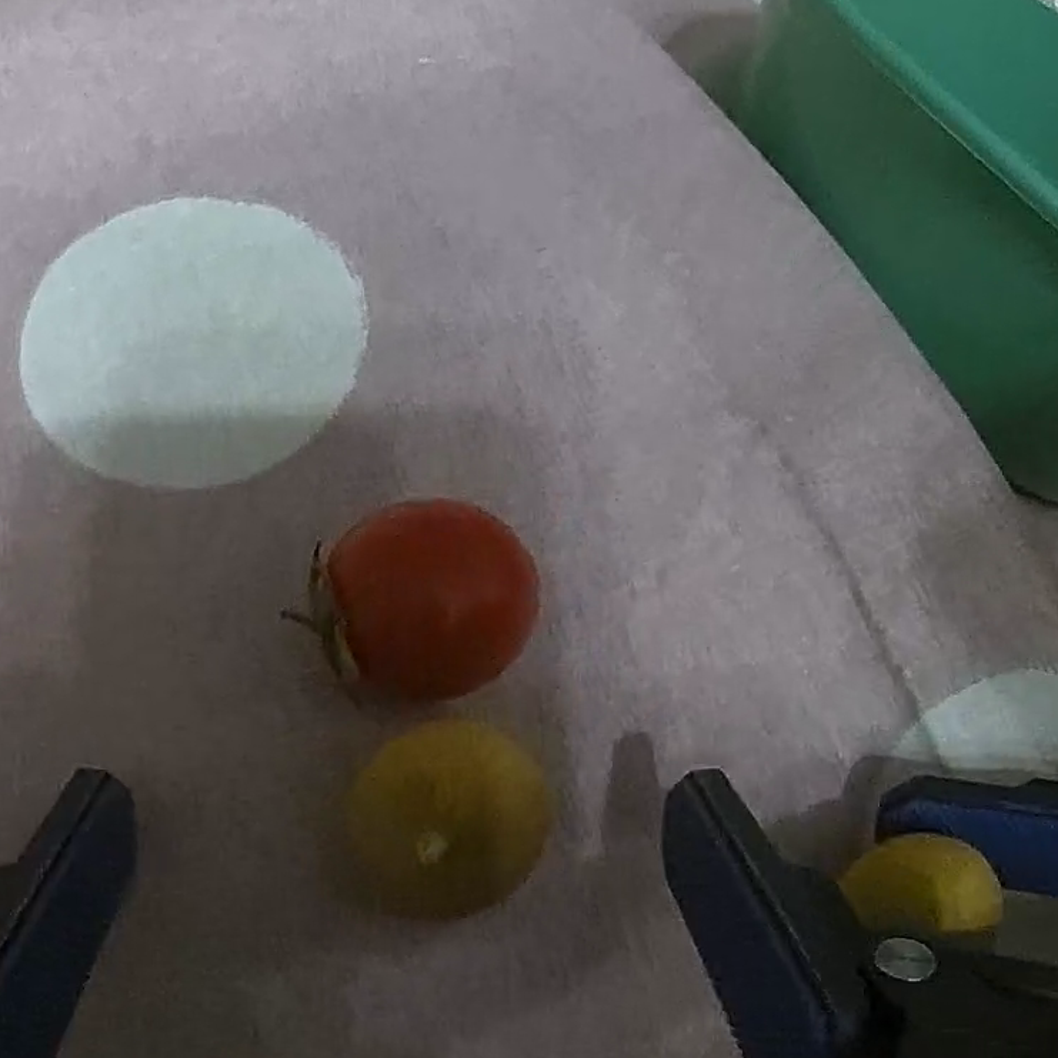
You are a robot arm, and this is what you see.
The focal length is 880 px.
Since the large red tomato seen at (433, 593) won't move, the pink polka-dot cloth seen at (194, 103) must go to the right in the image to meet it.
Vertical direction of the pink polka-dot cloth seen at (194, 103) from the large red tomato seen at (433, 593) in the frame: up
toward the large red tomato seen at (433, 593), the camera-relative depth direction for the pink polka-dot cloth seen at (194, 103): closer
